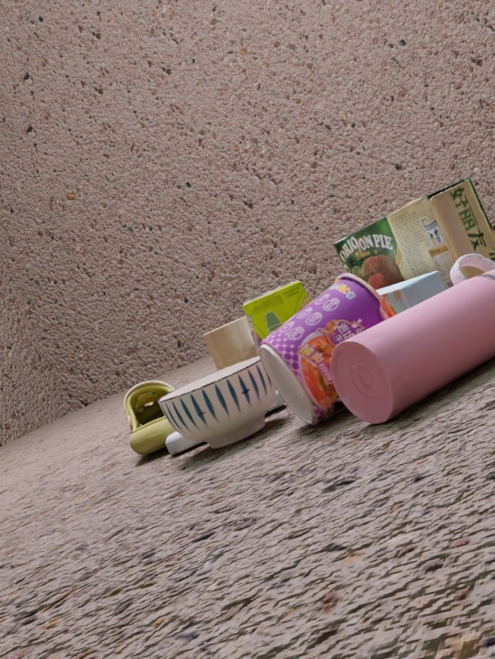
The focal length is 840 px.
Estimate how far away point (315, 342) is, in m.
0.67
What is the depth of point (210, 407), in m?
0.79
